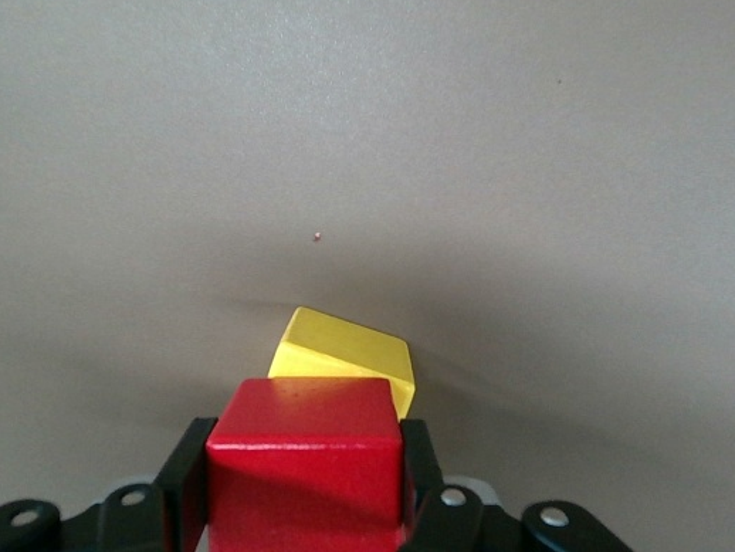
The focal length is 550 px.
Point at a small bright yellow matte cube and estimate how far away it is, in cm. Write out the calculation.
Position in the image: (319, 344)
Endpoints: (281, 340), (413, 381)
Size in pixels = sqrt((413 - 281)**2 + (381 - 340)**2) = 138 px
Actual size ~ 4.9 cm
Depth = focal length * actual size / size in pixels = 550 * 4.9 / 138 = 19.5 cm
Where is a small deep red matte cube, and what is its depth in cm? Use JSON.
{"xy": [304, 450], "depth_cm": 13.7}
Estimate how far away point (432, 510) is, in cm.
11.1
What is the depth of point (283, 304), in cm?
23.6
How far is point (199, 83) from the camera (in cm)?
22.3
